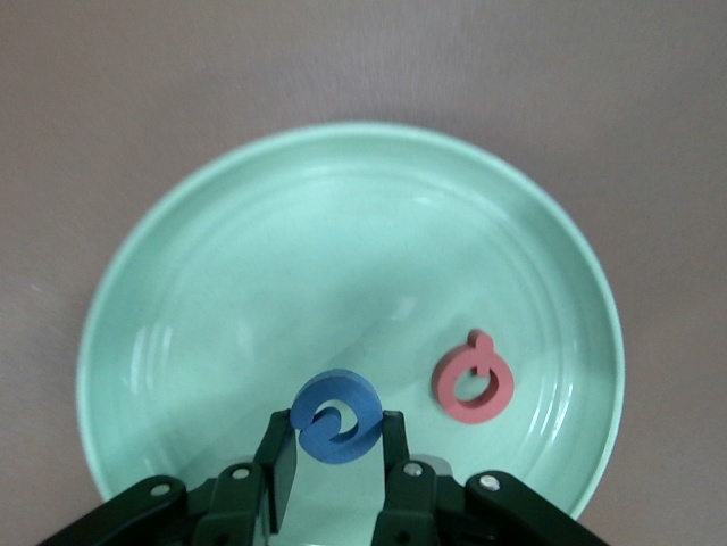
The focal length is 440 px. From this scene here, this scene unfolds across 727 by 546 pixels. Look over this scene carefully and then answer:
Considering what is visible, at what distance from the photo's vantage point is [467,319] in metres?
0.18

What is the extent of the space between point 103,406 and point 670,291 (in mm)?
229

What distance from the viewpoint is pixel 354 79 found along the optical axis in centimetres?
16.2

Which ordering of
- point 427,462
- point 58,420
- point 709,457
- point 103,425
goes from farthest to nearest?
point 709,457 → point 58,420 → point 103,425 → point 427,462

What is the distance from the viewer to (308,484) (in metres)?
0.18

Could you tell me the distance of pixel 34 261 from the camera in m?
0.17

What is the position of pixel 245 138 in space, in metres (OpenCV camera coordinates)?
(-0.045, -0.051, 0.163)

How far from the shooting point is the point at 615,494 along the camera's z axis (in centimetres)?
20.2

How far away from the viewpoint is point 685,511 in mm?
206

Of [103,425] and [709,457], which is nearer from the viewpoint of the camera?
[103,425]

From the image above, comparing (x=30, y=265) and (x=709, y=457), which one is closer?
(x=30, y=265)

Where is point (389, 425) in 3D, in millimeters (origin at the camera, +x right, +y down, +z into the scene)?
(8, 50, 145)

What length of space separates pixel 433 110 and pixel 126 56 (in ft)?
0.37

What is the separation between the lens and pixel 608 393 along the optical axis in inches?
6.54

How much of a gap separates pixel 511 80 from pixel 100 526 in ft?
0.61

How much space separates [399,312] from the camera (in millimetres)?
175

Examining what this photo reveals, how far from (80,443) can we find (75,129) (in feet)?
0.41

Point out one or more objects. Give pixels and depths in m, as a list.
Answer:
- round blue letter (337, 416): 0.149 m
- round red letter (471, 378): 0.181 m
